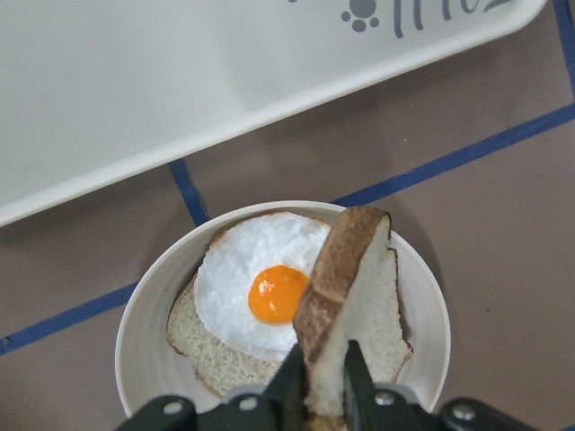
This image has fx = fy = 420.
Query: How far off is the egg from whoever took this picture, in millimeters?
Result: 225 mm
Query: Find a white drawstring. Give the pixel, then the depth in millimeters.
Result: Not in frame
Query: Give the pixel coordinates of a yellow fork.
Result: Not in view
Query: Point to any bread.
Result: (346,305)
